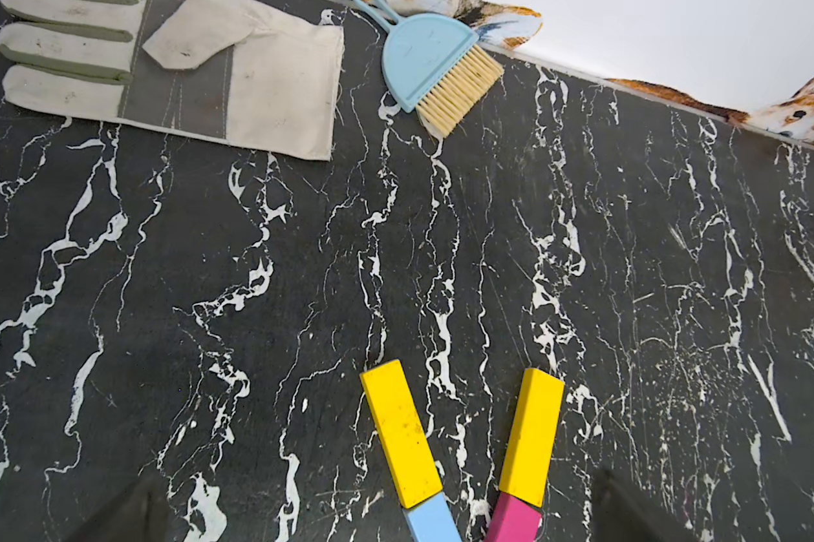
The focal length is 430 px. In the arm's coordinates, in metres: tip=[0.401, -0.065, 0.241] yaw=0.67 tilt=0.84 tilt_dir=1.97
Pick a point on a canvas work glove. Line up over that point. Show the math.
Canvas work glove: at (178, 59)
Where the gripper would land: (290, 435)
Gap right in the image ≈ -0.105 m
Gap up in the image ≈ 0.262 m
Image right, in the arm's axes = (cos(yaw), sin(yaw)) = (cos(0.67), sin(0.67)) = (0.784, 0.621)
Image up, in the arm's axes = (-sin(yaw), cos(yaw)) = (-0.621, 0.784)
Move = gap right · image right + gap up · image up = -0.105 · (0.784, 0.621) + 0.262 · (-0.621, 0.784) = (-0.245, 0.140) m
Target = tip + move = (0.401, -0.065) + (-0.245, 0.140) = (0.156, 0.075) m
Distance to move = √((-0.245)² + 0.140²) = 0.282 m
Lined up before the move (within 0.02 m)? 0.282 ≥ 0.02, so no
